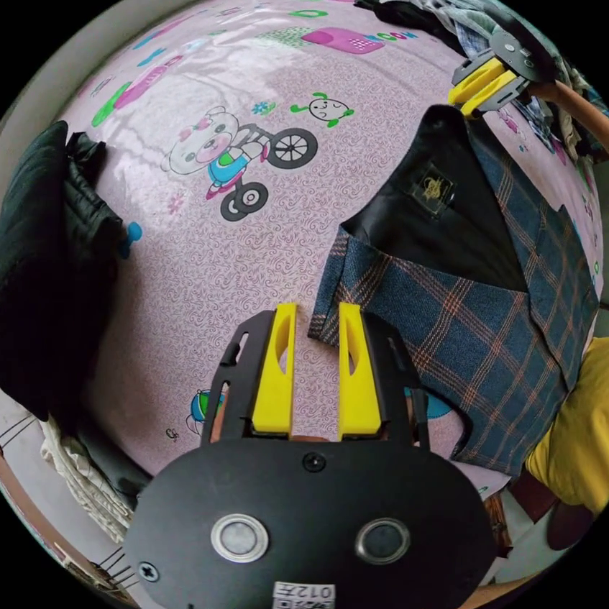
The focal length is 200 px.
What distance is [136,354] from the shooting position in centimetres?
19.9

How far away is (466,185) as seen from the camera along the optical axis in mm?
163

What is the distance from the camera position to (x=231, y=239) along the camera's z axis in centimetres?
18.2

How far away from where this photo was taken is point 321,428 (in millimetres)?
196

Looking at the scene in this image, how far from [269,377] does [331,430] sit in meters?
0.167

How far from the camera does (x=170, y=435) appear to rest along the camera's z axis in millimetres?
210

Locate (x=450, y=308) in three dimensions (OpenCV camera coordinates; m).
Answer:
(0.151, 0.003, 0.177)

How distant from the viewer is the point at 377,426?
2.36 inches

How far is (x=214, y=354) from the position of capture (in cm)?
19.2

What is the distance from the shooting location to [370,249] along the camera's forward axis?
0.172 m

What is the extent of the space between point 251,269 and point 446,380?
24.0cm

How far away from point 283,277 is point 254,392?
127 millimetres

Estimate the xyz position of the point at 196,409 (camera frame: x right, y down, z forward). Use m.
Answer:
(-0.129, 0.124, 0.201)

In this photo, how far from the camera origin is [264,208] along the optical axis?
179mm

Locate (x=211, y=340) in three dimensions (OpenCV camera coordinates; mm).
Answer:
(-95, 36, 192)

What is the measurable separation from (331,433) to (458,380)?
0.159 meters

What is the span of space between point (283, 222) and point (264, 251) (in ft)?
0.107

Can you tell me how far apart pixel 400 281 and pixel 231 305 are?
0.163 meters
